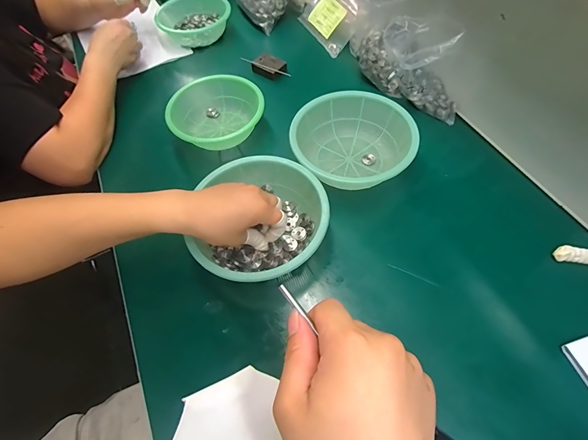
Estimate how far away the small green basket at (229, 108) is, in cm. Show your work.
Endpoints: (165, 112), (263, 112)
True size ~ 17.6 cm
Size in the image = 263 - 165 = 98 px
Focal length ~ 320 px
Distance = focal length * true size / size in the image = 320 * 17.6 / 98 = 57.5 cm
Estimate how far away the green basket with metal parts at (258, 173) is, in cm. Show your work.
Endpoints: (183, 237), (324, 236)
True size ~ 19.5 cm
Size in the image = sqrt((324 - 183)**2 + (237 - 236)**2) = 141 px
Distance = focal length * true size / size in the image = 320 * 19.5 / 141 = 44.3 cm
